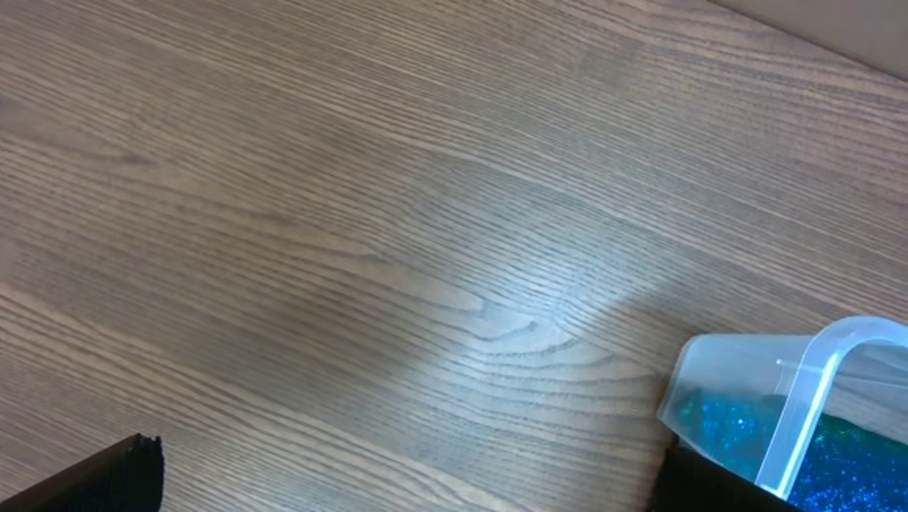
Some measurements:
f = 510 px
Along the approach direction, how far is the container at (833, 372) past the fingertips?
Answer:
11.3 cm
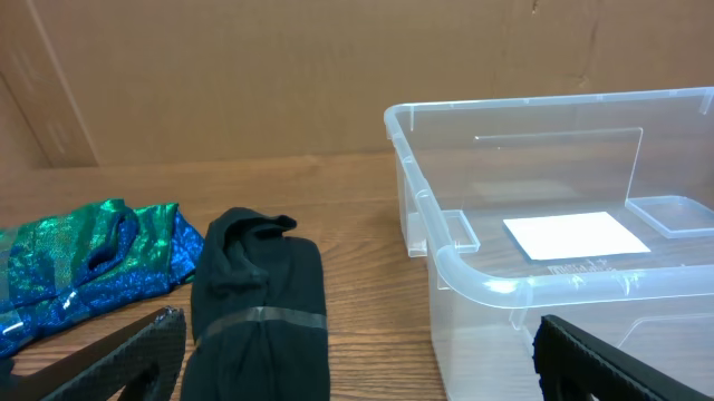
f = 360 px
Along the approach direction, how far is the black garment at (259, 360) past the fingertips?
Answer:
10.4 cm
